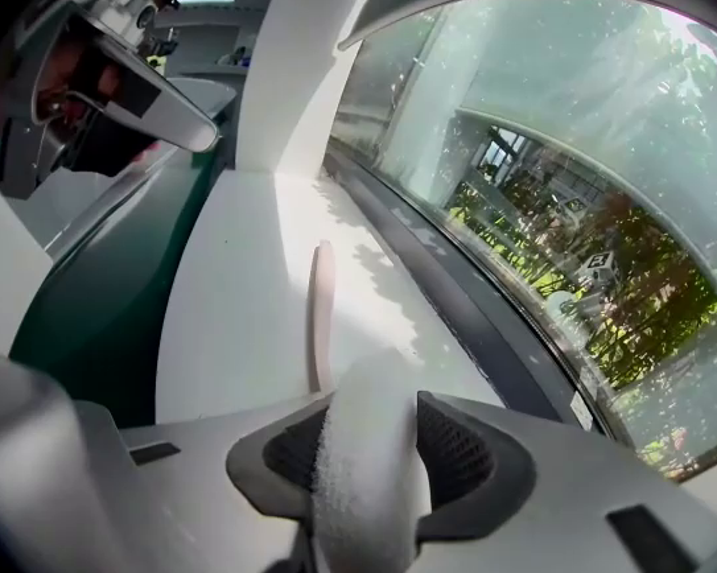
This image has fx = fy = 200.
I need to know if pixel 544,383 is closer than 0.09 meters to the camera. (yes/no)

No

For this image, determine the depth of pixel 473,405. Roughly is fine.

0.08 meters

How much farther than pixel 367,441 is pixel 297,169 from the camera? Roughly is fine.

0.34 meters

